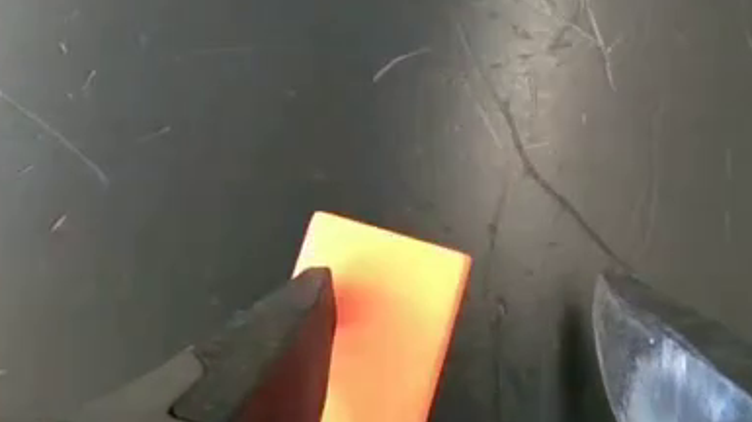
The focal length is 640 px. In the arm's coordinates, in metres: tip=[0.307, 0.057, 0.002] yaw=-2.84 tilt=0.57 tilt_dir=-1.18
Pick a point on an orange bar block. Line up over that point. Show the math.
Orange bar block: at (368, 364)
Spot straight below the gripper: (470, 303)
Offset right in the picture ≈ -0.018 m
Offset up in the picture ≈ -0.009 m
Picture right, in the arm's axes = (cos(yaw), sin(yaw)) = (cos(-2.84), sin(-2.84)) = (-0.955, -0.297)
Picture up, in the arm's axes = (-sin(yaw), cos(yaw)) = (0.297, -0.955)
Move = offset right · picture right + offset up · picture up = -0.018 · (-0.955, -0.297) + (-0.009) · (0.297, -0.955) = (0.015, 0.014) m
Goal = tip + move = (0.307, 0.057) + (0.015, 0.014) = (0.322, 0.071) m
Distance to move = √(0.015² + 0.014²) = 0.021 m
Lined up before moving (within 0.02 m)? 0.021 ≥ 0.02, so no
